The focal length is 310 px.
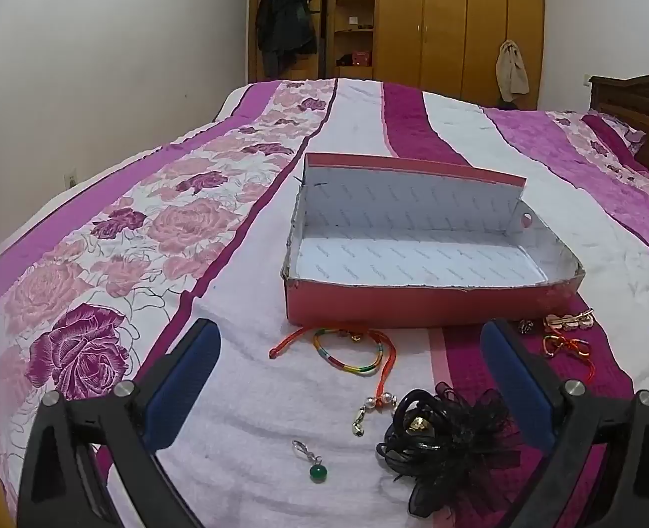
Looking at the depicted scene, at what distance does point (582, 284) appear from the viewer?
253 mm

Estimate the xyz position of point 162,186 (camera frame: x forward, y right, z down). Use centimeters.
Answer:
(44.7, -27.3, -12.3)

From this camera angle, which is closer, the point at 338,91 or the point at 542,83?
the point at 338,91

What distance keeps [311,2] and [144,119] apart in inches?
76.82

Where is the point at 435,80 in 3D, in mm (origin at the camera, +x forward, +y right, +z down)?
(2100, 912, -1525)

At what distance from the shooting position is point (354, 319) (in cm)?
21.9

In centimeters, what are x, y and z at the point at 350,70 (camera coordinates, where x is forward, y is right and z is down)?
(236.4, 21.2, -174.2)

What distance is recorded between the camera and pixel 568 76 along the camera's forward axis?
1.445 metres

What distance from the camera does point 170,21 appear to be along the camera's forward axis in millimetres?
1414

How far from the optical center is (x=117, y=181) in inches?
19.15

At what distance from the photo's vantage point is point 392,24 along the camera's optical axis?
1884 millimetres

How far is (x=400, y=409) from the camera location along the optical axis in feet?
0.492

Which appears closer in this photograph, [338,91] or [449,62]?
[338,91]

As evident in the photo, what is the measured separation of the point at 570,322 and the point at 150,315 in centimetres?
36.7

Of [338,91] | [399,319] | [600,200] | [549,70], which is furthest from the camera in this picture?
[549,70]

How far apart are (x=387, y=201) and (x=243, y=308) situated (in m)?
0.197

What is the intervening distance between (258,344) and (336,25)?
3.138 metres

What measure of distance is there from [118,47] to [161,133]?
722 mm

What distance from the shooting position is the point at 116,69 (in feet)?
3.835

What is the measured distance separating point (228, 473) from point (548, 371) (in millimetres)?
163

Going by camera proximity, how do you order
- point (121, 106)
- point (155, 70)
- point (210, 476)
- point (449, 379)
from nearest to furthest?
point (210, 476) < point (449, 379) < point (121, 106) < point (155, 70)

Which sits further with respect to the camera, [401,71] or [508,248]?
[401,71]

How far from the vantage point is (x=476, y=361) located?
195mm
